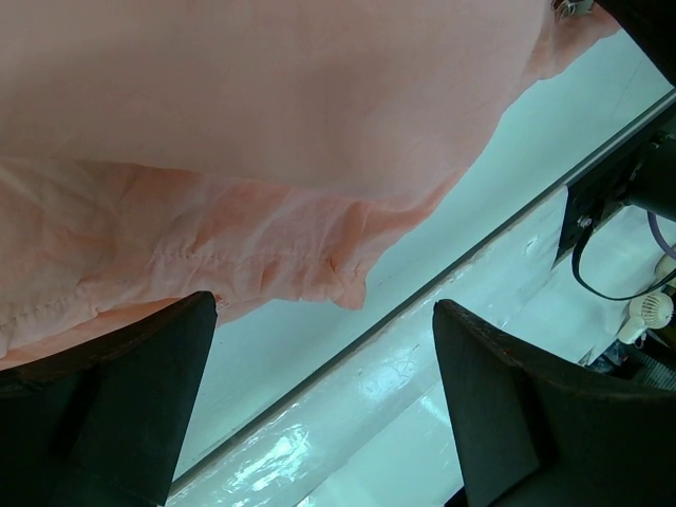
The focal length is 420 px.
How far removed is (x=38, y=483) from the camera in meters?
0.067

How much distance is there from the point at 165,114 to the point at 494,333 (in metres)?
0.107

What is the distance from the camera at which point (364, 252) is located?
21.1 cm

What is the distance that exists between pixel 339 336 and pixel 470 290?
0.123 m

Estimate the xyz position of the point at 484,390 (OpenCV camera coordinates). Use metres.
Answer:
(0.034, 0.031, 0.096)

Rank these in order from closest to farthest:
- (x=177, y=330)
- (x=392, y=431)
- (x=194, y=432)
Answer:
1. (x=177, y=330)
2. (x=194, y=432)
3. (x=392, y=431)

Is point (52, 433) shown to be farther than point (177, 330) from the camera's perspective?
No

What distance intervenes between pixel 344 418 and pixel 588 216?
27.8 centimetres

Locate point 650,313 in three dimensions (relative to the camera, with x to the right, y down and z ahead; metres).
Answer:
(0.516, 0.092, 0.678)

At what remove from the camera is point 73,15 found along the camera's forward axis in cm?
9.8

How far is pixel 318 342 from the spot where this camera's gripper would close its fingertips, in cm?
11.2

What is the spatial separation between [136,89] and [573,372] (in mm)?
123

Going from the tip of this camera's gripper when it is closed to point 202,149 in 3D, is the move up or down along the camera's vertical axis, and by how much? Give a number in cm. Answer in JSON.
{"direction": "up", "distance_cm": 4.9}

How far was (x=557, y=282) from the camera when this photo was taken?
443mm

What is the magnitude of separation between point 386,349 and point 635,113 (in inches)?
11.28

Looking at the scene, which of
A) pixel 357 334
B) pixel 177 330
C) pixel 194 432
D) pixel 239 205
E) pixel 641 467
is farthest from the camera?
pixel 357 334

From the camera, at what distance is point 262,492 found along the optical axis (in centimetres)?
30.5

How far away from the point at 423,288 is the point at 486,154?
0.099 metres

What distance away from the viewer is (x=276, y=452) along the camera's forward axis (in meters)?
0.286

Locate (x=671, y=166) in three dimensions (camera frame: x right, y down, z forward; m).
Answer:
(0.278, -0.076, 0.342)

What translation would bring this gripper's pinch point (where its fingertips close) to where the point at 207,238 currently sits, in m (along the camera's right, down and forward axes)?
(-0.046, -0.024, 0.017)

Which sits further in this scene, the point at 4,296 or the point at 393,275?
the point at 393,275

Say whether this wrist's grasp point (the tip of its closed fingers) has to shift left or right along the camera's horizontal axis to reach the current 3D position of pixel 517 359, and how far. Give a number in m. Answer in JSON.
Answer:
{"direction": "right", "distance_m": 0.044}

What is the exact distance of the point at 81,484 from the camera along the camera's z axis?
0.076m

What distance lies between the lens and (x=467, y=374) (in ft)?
0.355

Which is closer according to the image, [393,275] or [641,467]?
[641,467]

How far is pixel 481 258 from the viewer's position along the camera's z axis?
0.310 metres
